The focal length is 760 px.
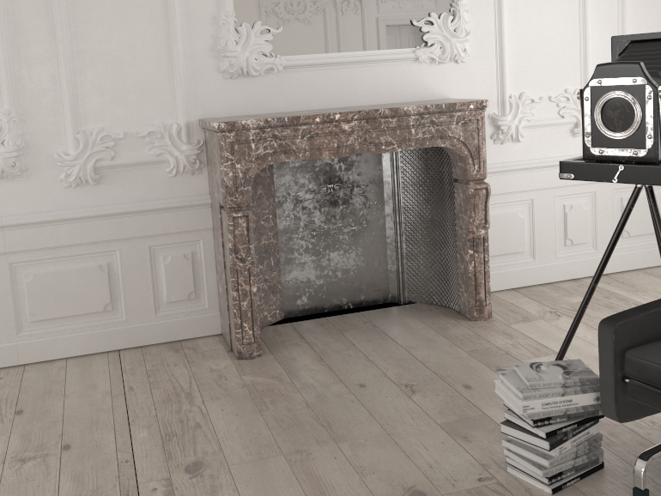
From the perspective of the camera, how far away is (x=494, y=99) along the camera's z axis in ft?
15.3

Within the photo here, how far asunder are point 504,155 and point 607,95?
1.76 metres

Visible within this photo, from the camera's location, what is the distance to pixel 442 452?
298 centimetres

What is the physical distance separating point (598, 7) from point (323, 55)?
186 centimetres

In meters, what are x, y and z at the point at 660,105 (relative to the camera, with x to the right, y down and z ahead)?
(1.24, -0.54, 2.88)

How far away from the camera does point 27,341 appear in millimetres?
4063

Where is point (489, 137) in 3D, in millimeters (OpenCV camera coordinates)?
(984, -684, 4705)

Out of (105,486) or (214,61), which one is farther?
(214,61)

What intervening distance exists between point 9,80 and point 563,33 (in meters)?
3.29

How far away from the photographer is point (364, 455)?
2.98 metres

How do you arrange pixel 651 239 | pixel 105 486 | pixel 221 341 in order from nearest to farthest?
pixel 105 486, pixel 221 341, pixel 651 239

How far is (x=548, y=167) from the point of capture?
4.85m

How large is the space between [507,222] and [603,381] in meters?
2.33

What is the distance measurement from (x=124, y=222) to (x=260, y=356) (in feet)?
3.38

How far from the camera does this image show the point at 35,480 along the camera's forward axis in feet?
9.54

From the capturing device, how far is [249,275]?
394cm

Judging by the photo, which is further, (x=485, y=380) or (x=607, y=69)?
(x=485, y=380)

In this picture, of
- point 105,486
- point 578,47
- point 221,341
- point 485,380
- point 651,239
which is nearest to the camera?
point 105,486

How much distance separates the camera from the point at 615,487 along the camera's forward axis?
2.70 meters

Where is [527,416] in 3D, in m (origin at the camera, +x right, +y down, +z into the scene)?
(0.66, 0.56, 2.65)

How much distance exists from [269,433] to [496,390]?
955mm

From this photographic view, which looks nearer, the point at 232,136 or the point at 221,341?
the point at 232,136

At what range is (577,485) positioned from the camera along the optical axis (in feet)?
8.93
